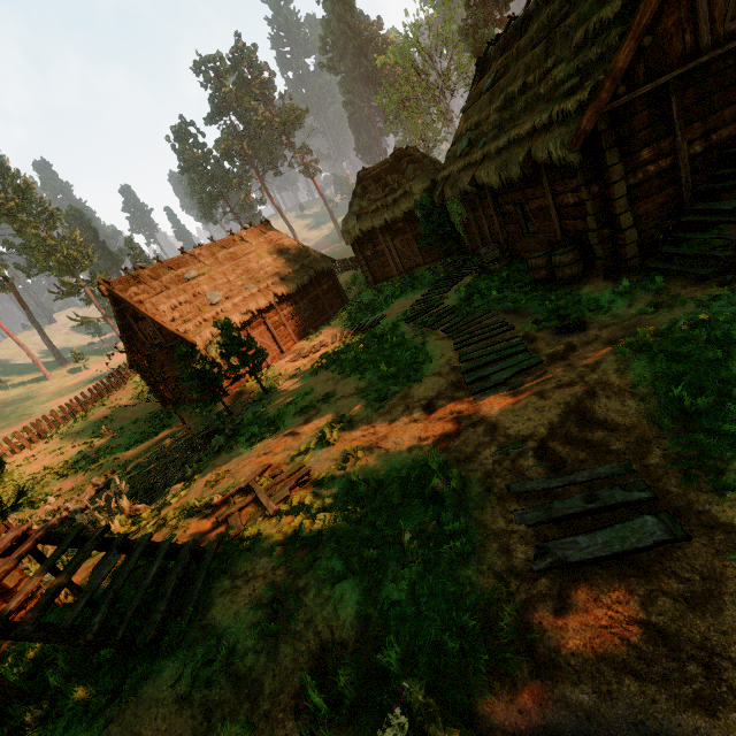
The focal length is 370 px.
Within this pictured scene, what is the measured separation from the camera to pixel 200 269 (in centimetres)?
2205

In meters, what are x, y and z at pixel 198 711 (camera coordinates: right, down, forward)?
(-1.89, 3.83, 4.11)

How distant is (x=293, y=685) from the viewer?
3.92m

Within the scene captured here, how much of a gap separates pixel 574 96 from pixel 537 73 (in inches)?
140

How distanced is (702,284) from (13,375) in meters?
89.5

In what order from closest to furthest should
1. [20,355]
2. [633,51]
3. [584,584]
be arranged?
[584,584], [633,51], [20,355]

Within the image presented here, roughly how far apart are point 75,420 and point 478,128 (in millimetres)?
30240

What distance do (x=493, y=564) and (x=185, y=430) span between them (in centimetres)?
1774

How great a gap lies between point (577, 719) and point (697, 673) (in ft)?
3.03

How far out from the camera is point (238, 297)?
2111 centimetres

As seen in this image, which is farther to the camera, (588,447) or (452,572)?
(588,447)

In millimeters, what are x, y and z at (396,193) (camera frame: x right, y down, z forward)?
(1597, -9876, 20859)

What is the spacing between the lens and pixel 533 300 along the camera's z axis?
33.6 ft

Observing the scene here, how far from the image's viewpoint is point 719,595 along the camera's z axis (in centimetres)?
299

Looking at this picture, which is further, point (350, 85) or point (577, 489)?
point (350, 85)

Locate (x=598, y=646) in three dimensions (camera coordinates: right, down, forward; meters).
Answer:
(1.91, 2.31, 3.05)

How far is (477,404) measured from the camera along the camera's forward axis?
6914 millimetres

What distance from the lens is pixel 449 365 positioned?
9.09 m

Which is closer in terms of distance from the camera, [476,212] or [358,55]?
[476,212]

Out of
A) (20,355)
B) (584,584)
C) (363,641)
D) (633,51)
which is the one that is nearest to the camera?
(584,584)

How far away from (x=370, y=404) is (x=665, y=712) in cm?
704

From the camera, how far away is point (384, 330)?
13703mm

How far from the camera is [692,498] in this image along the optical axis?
3707mm
